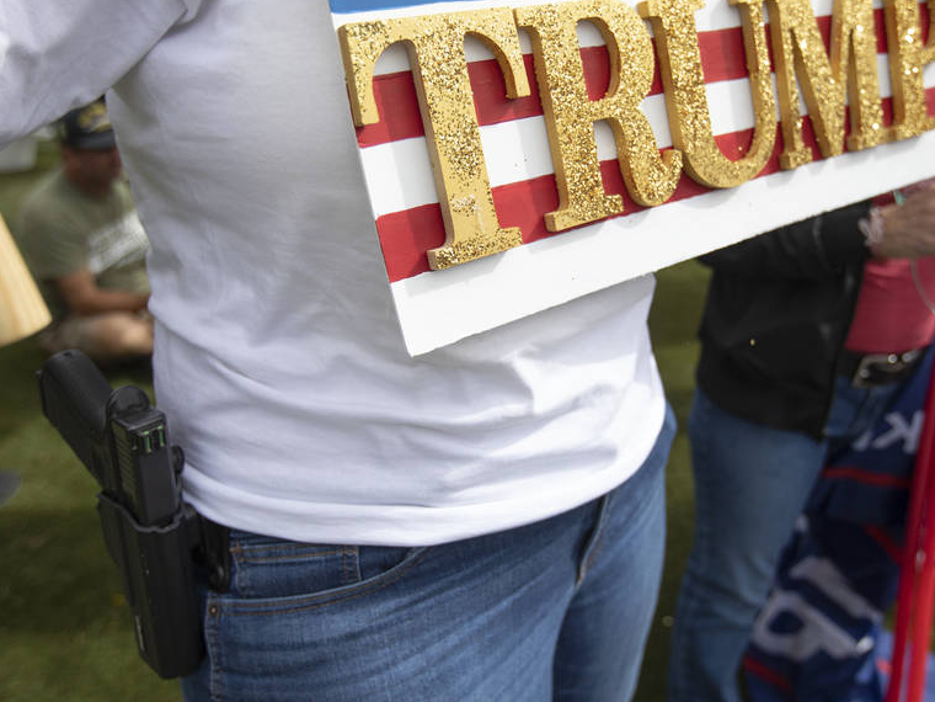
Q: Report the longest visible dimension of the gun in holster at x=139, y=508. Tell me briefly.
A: I make the gun in holster at x=139, y=508 about 21.0cm.
